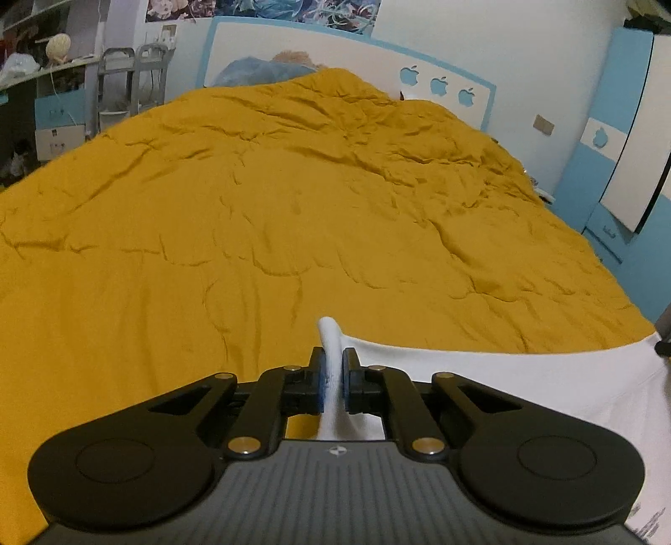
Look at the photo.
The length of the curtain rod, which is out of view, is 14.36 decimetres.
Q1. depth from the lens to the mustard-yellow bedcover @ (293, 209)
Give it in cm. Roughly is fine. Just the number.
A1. 45

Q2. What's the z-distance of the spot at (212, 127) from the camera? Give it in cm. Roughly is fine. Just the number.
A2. 65

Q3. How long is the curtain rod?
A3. The curtain rod is 14.36 decimetres long.

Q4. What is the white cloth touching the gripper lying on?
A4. The white cloth is lying on the yellow bedcover.

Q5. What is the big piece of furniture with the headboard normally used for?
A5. Sleeping or resting

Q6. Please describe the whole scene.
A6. A black gripper is at the bottom of the view, with a white cloth at its fingers, in front of a bed with a large mustard-yellow cover. The bed has a white headboard with blue trim and blue apple shapes. A blue and white cabinet stands on the right, and shelves and a grey metal frame are on the left.

